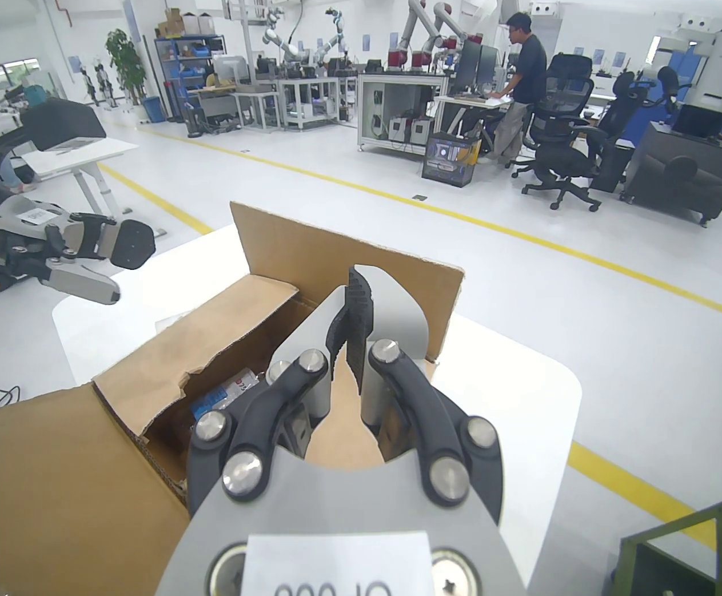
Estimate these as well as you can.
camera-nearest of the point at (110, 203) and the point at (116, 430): The point at (116, 430)
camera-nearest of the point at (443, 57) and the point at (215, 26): The point at (443, 57)
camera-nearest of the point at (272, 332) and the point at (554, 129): The point at (272, 332)
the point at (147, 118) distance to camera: 4.8 m
